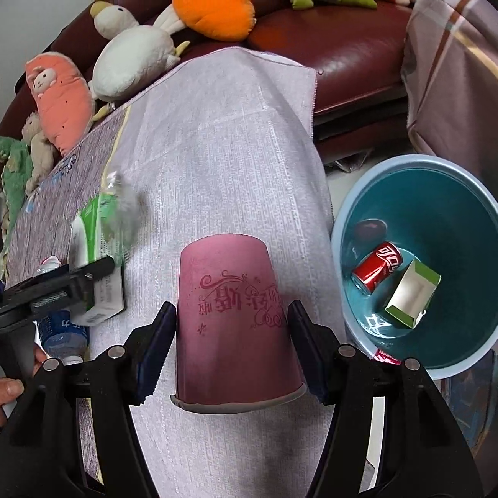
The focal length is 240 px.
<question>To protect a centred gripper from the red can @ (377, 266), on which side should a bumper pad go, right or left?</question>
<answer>right</answer>
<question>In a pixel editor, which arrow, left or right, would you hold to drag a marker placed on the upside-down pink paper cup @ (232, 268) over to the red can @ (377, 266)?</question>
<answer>right</answer>
